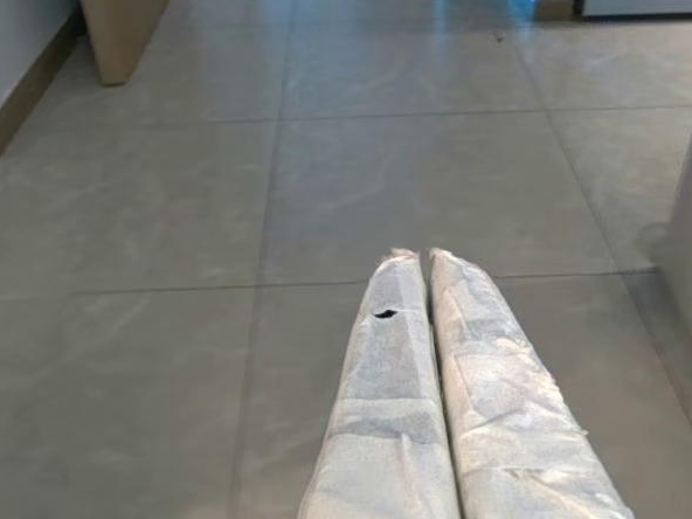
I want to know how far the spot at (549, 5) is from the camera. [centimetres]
218.1 cm
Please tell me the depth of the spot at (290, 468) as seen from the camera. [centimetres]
95.2 cm
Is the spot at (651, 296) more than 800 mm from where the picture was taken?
yes
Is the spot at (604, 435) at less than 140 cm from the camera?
yes
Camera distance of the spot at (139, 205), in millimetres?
1472 mm
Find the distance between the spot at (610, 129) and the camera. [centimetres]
166.1 cm
